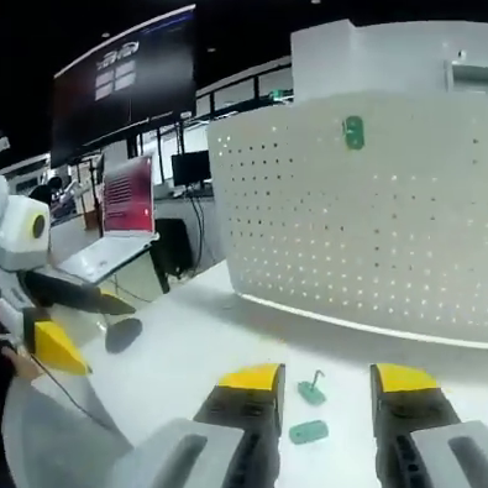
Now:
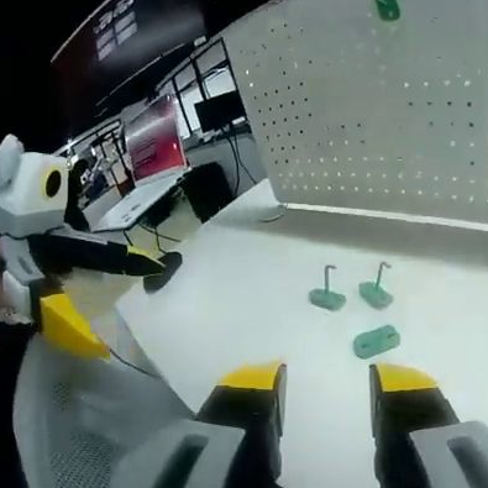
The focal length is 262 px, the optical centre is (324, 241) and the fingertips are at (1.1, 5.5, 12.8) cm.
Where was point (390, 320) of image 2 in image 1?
[322, 416]
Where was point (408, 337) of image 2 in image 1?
[336, 431]
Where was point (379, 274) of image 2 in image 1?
[316, 379]
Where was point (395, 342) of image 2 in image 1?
[324, 434]
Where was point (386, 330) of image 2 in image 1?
[318, 423]
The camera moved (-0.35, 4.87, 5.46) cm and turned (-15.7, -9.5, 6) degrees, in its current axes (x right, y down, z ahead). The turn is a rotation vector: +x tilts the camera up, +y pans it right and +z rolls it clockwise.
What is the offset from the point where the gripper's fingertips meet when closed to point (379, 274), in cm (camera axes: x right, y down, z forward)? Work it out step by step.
Same point in image 1: (316, 379)
Lens distortion: too large to triangulate
Depth by eye ≈ 28.7 cm
Right of the camera ≈ 6.2 cm
Down from the camera ≈ 3.7 cm
From the fingertips = (right, down, depth) - fingertips = (6.2, 3.7, 28.7) - (1.1, 5.5, 12.8) = (5.1, -1.8, 15.9) cm
Between the fingers? no
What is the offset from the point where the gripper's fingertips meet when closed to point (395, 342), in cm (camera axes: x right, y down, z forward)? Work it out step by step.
Same point in image 1: (324, 434)
Lens distortion: too large to triangulate
Depth by eye ≈ 23.0 cm
Right of the camera ≈ 6.8 cm
Down from the camera ≈ 9.6 cm
From the fingertips = (right, down, depth) - fingertips = (6.8, 9.6, 23.0) - (1.1, 5.5, 12.8) = (5.7, 4.1, 10.2) cm
Between the fingers? no
